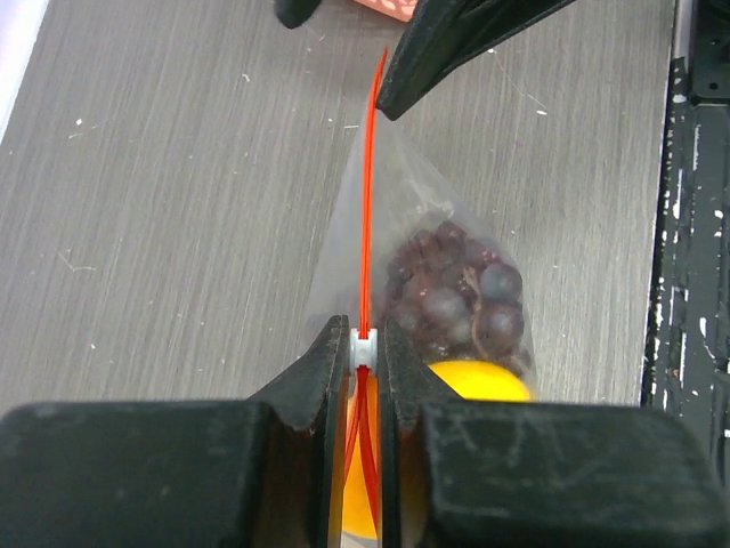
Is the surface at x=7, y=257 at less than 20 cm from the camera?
No.
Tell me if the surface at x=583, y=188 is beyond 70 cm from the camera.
No.
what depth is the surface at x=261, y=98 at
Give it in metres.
0.459
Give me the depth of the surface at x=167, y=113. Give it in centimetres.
48.3
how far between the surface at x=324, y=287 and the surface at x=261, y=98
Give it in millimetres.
213
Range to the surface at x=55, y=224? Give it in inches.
19.2
